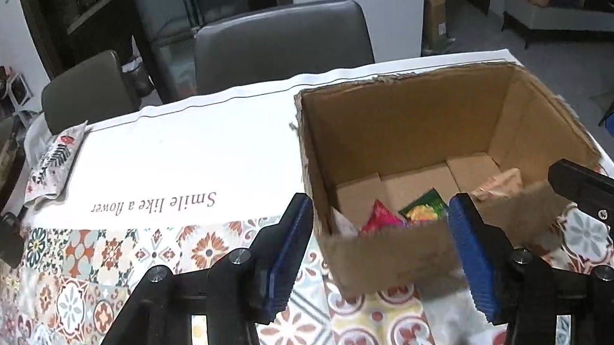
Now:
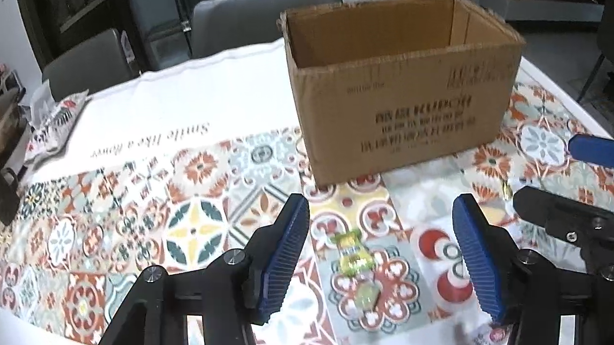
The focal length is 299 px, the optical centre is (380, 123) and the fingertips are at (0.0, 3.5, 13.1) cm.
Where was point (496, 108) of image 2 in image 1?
[548, 208]
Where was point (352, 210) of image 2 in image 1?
[382, 326]
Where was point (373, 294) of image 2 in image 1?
out of view
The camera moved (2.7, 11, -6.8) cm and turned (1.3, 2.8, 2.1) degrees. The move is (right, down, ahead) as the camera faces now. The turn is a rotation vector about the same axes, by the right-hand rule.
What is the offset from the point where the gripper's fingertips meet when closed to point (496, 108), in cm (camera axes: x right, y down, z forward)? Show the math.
Match in image 1: (548, 208)
Lens distortion: too large to triangulate
Depth by eye ≈ 32.4 cm
Right of the camera ≈ 13.3 cm
Down from the camera ≈ -1.8 cm
From the fingertips = (right, down, depth) − fingertips = (13.3, -1.8, 32.4) − (0.0, 3.5, 13.1) = (13.3, -5.3, 19.3) cm
Between the fingers? no
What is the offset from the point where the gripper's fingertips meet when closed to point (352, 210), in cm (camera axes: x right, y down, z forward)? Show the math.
Match in image 1: (382, 326)
Lens distortion: too large to triangulate
Depth by eye ≈ 30.4 cm
Right of the camera ≈ -3.0 cm
Down from the camera ≈ 9.1 cm
From the fingertips = (right, down, depth) − fingertips = (-3.0, 9.1, 30.4) − (0.0, 3.5, 13.1) = (-3.0, 5.6, 17.3) cm
Between the fingers? no
